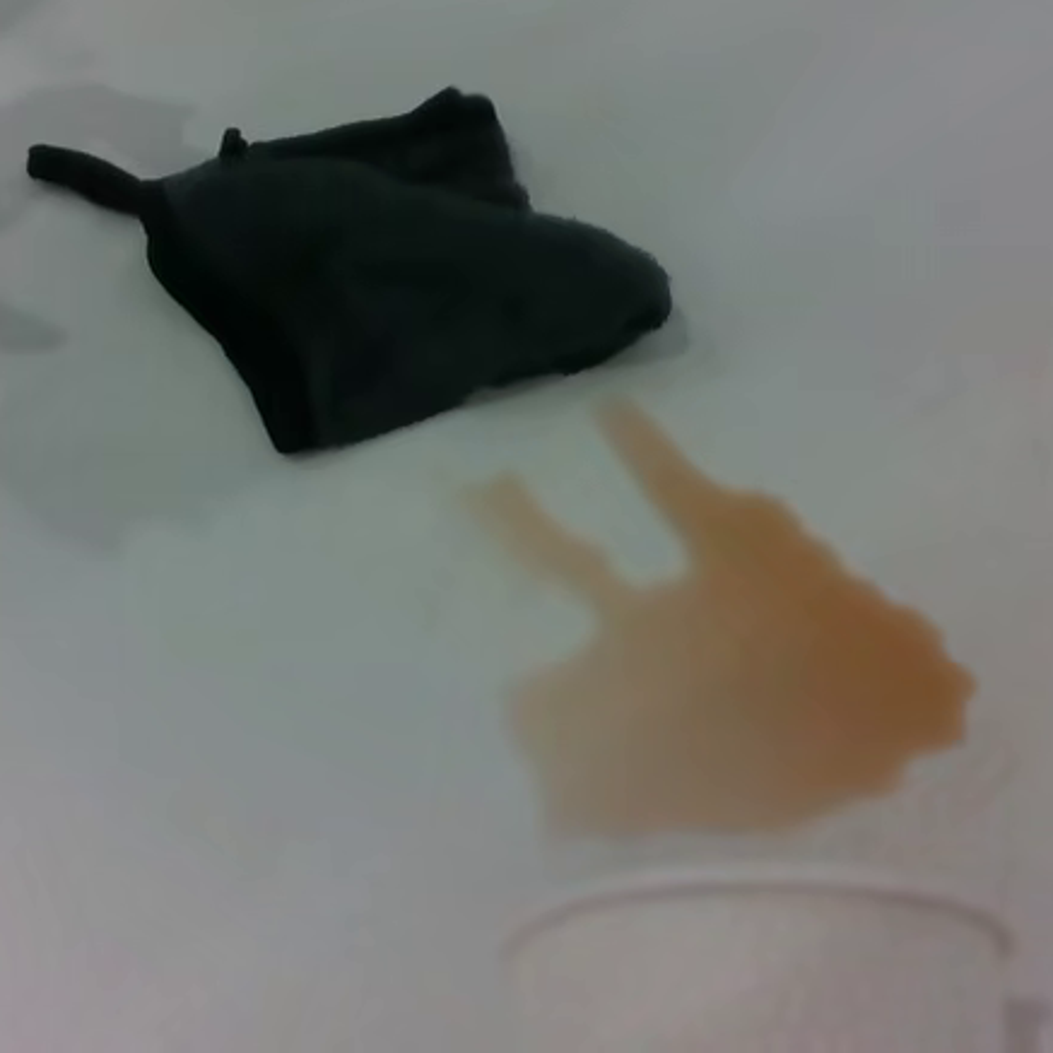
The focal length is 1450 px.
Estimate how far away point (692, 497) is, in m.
0.307
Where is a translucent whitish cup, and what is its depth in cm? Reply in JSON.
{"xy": [762, 957], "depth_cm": 24.4}
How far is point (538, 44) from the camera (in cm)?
41.9
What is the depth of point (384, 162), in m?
0.368
